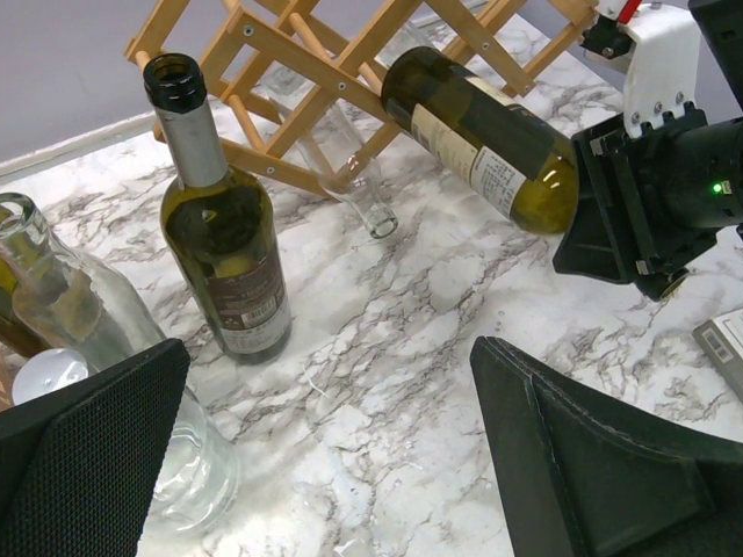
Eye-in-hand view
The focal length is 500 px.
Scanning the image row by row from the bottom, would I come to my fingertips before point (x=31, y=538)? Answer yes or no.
No
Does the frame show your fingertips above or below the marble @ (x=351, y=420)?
Above
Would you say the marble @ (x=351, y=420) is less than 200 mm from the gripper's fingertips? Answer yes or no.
No
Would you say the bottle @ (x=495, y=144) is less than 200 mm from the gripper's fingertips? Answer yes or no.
No
